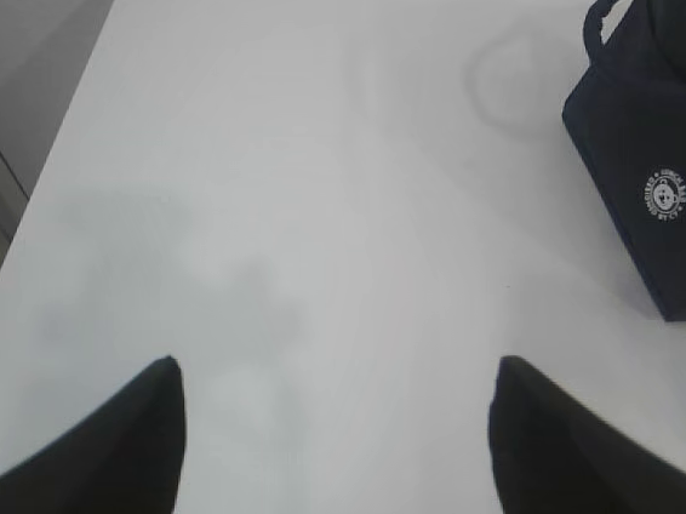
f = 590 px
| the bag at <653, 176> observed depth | 13.7 inches |
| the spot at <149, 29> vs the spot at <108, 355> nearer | The spot at <108, 355> |
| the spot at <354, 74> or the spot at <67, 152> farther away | The spot at <354, 74> |
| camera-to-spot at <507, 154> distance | 17.2 inches |
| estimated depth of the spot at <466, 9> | 21.4 inches |
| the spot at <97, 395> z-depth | 12.2 inches |
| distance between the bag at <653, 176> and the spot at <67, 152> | 14.8 inches |
